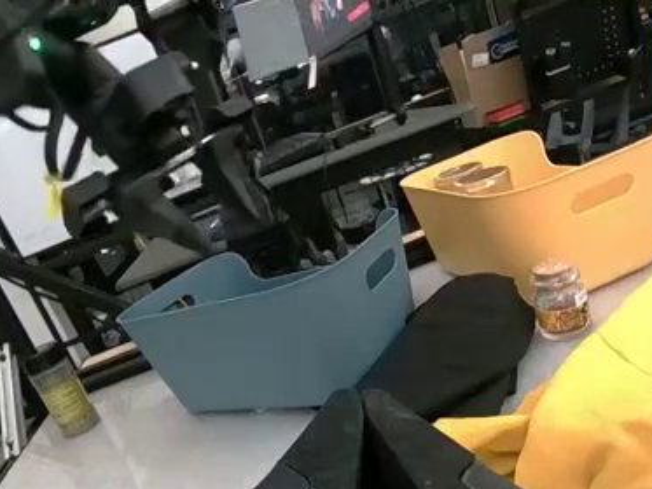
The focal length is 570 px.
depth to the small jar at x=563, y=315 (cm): 45.6
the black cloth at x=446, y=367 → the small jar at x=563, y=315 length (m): 0.114
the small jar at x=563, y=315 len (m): 0.065
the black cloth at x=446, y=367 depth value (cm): 42.4
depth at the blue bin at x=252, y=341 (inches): 18.7
